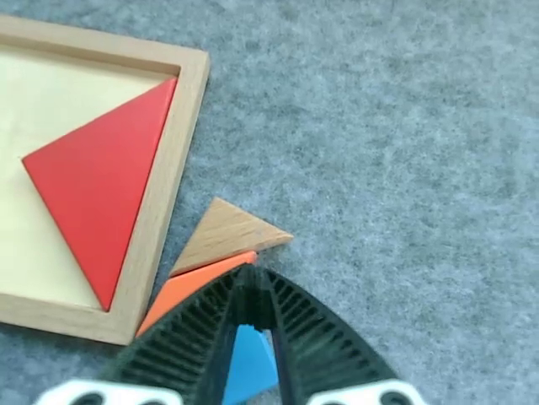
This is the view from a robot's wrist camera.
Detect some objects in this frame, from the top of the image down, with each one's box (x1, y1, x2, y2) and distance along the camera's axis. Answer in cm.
wooden tray: [0, 15, 209, 344]; 16.4 cm
red triangle block: [23, 78, 177, 310]; 14.5 cm
wooden triangle block: [171, 197, 293, 276]; 14.2 cm
orange block: [136, 251, 257, 336]; 13.5 cm
blue block: [222, 325, 278, 405]; 13.0 cm

